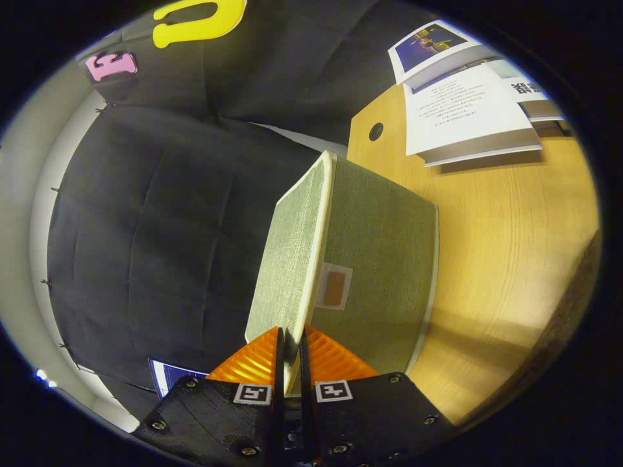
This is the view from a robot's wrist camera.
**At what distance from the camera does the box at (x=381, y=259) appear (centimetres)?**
The camera is 19cm from the box at (x=381, y=259).

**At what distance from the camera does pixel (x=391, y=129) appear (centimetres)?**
The camera is 39cm from pixel (x=391, y=129).

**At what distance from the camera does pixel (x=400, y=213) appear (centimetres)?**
The camera is 21cm from pixel (x=400, y=213).

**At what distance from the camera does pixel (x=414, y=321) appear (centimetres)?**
The camera is 20cm from pixel (x=414, y=321).

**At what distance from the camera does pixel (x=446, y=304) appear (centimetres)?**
The camera is 20cm from pixel (x=446, y=304).

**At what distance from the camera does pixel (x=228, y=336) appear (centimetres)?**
The camera is 83cm from pixel (x=228, y=336).

